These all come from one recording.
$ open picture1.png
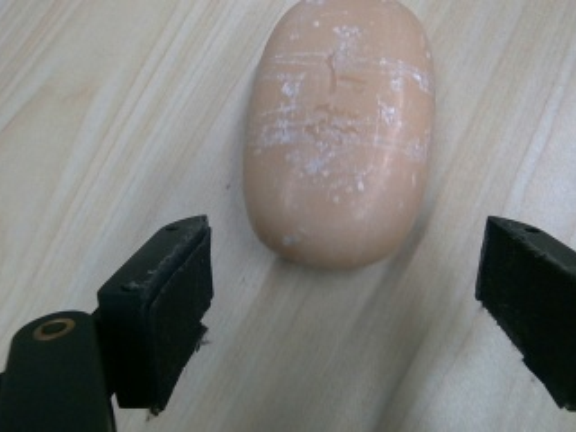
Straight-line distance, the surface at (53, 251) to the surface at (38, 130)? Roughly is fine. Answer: 5 cm
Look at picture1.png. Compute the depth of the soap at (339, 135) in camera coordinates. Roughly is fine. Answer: 11 cm
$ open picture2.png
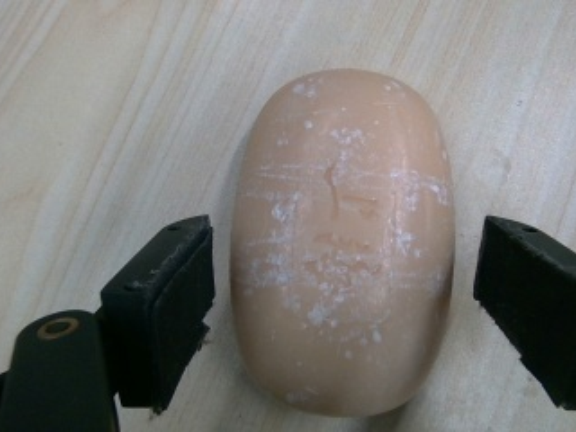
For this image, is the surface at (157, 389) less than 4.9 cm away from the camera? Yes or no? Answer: no
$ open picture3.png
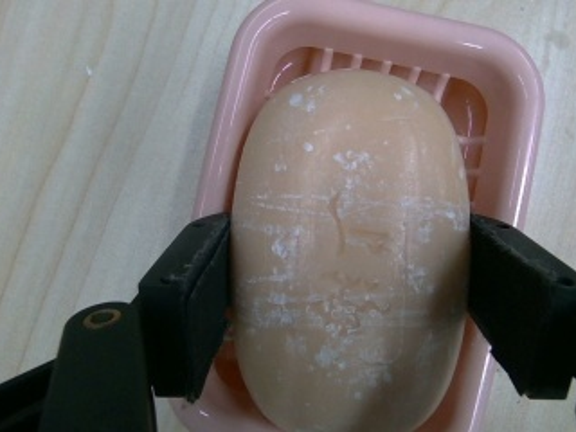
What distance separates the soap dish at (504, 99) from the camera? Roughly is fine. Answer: 11 cm
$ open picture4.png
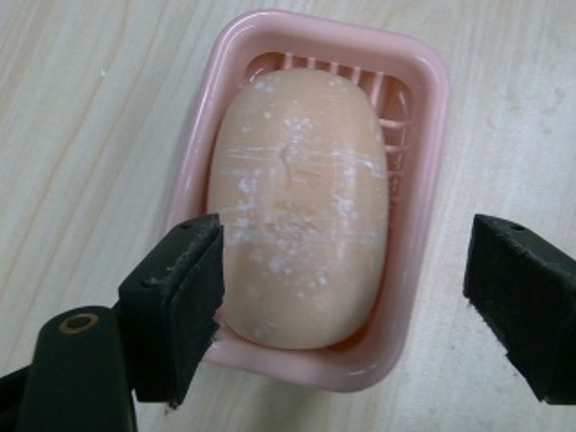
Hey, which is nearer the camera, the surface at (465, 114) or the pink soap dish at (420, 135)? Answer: the pink soap dish at (420, 135)
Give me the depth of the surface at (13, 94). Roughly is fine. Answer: 18 cm
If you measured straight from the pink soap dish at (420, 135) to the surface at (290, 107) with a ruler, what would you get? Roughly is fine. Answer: 5 cm
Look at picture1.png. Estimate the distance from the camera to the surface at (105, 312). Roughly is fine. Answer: 7 cm
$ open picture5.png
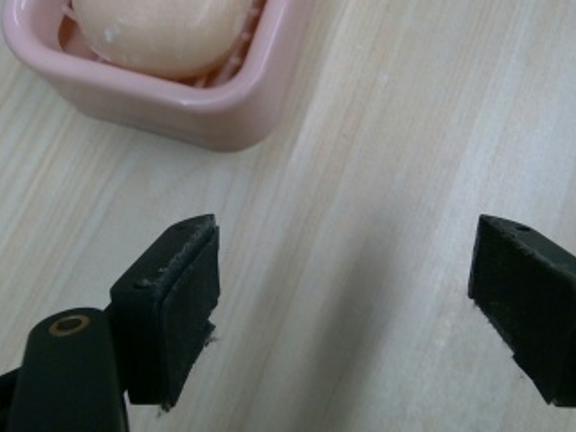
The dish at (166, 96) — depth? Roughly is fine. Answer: 12 cm
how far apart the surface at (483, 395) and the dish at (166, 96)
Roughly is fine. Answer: 14 cm
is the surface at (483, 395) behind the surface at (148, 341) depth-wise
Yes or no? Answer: yes
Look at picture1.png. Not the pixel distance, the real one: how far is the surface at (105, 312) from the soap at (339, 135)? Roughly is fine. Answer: 7 cm
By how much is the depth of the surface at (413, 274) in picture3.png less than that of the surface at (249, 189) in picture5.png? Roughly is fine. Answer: 7 cm
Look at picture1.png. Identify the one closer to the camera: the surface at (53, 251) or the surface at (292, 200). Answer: the surface at (292, 200)
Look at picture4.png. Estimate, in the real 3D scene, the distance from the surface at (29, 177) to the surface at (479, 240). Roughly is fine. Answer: 18 cm
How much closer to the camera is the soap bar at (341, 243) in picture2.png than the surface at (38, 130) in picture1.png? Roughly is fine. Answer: 6 cm
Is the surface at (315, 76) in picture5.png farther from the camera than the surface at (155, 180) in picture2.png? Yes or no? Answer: yes
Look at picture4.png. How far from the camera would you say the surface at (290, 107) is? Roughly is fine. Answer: 12 cm
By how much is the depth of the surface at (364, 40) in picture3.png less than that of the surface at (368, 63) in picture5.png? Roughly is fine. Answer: 4 cm
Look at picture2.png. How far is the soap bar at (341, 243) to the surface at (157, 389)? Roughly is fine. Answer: 5 cm
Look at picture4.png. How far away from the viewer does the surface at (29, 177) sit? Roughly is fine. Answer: 17 cm
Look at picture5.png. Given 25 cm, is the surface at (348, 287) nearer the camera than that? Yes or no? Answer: yes
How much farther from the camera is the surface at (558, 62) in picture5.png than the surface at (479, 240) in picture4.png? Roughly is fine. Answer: 6 cm
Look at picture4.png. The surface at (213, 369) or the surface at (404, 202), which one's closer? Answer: the surface at (404, 202)
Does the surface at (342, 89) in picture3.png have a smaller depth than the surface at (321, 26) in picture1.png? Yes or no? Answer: yes
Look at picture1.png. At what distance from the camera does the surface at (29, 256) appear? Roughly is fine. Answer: 14 cm
